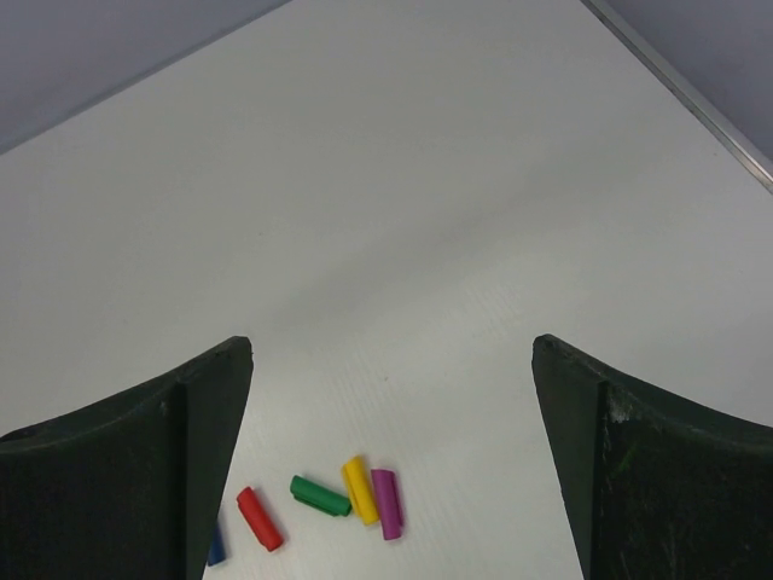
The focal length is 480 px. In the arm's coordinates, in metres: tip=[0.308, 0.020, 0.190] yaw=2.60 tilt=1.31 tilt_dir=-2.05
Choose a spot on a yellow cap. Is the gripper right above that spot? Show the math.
Yellow cap: pixel (355, 476)
Spot straight below the gripper: (454, 427)
Error right in the image ≈ -0.063 m
Error up in the image ≈ -0.030 m
Image right, in the arm's axes = (cos(yaw), sin(yaw)) = (cos(2.60), sin(2.60)) = (-0.857, 0.516)
Image up, in the arm's axes = (-sin(yaw), cos(yaw)) = (-0.516, -0.857)
Move = error right × image right + error up × image up = -0.063 × (-0.857, 0.516) + (-0.030) × (-0.516, -0.857) = (0.069, -0.007) m
New position = tip + move = (0.308, 0.020) + (0.069, -0.007) = (0.377, 0.013) m
Distance to move = √(0.069² + (-0.007)²) = 0.069 m
Lined up (within 0.02 m)? 0.069 ≥ 0.02, so no
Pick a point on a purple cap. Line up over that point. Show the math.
Purple cap: pixel (384, 482)
Spot straight below the gripper: (454, 427)
Error right in the image ≈ -0.044 m
Error up in the image ≈ -0.033 m
Image right, in the arm's axes = (cos(yaw), sin(yaw)) = (cos(2.60), sin(2.60)) = (-0.857, 0.516)
Image up, in the arm's axes = (-sin(yaw), cos(yaw)) = (-0.516, -0.857)
Move = error right × image right + error up × image up = -0.044 × (-0.857, 0.516) + (-0.033) × (-0.516, -0.857) = (0.055, 0.006) m
New position = tip + move = (0.308, 0.020) + (0.055, 0.006) = (0.363, 0.026) m
Distance to move = √(0.055² + 0.006²) = 0.055 m
Lined up to begin with (within 0.02 m)? 0.055 ≥ 0.02, so no
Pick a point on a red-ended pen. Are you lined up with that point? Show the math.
Red-ended pen: pixel (250, 508)
Spot straight below the gripper: (454, 427)
Error right in the image ≈ -0.132 m
Error up in the image ≈ -0.049 m
Image right, in the arm's axes = (cos(yaw), sin(yaw)) = (cos(2.60), sin(2.60)) = (-0.857, 0.516)
Image up, in the arm's axes = (-sin(yaw), cos(yaw)) = (-0.516, -0.857)
Move = error right × image right + error up × image up = -0.132 × (-0.857, 0.516) + (-0.049) × (-0.516, -0.857) = (0.138, -0.026) m
New position = tip + move = (0.308, 0.020) + (0.138, -0.026) = (0.446, -0.006) m
Distance to move = √(0.138² + (-0.026)²) = 0.140 m
Lined up (within 0.02 m)? 0.140 ≥ 0.02, so no
